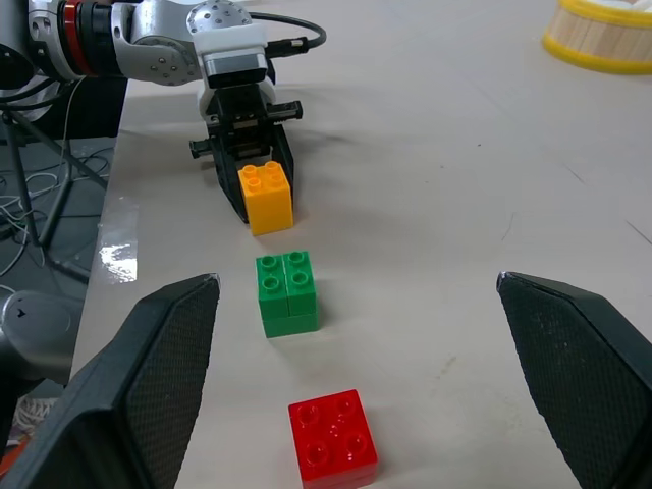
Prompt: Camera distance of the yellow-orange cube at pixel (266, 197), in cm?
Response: 27.2 centimetres.

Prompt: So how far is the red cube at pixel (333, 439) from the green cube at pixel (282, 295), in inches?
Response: 3.0 inches.

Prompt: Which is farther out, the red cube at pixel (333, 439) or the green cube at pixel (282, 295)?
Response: The green cube.

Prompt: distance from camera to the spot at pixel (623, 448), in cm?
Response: 6.1 centimetres.

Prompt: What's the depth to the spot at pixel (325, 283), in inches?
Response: 10.2 inches.

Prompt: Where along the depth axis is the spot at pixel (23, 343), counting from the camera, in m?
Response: 0.336 metres.

